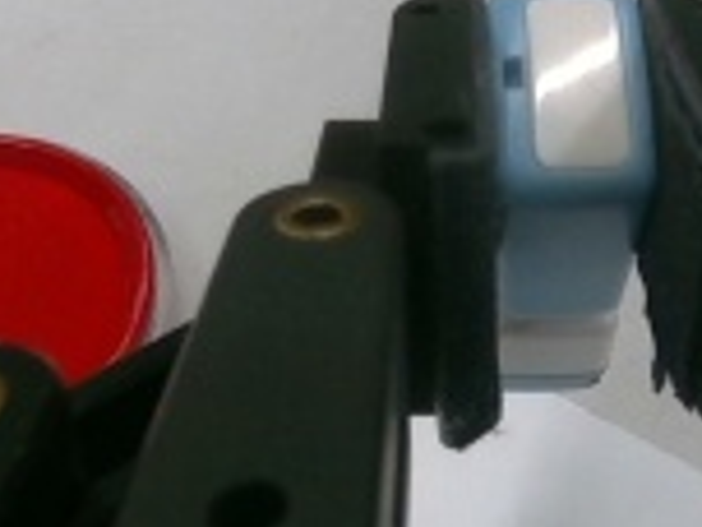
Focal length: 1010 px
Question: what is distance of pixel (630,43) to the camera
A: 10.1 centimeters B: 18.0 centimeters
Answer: A

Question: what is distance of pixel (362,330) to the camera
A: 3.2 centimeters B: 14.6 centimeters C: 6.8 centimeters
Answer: C

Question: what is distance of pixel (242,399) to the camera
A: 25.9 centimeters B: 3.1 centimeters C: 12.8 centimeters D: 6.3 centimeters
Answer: D

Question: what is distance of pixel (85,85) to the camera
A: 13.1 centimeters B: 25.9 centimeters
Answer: B

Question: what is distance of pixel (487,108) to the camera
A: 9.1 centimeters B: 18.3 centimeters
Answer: A

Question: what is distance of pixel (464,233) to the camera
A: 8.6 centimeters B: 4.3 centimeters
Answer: A

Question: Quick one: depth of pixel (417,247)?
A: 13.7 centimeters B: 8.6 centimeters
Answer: B

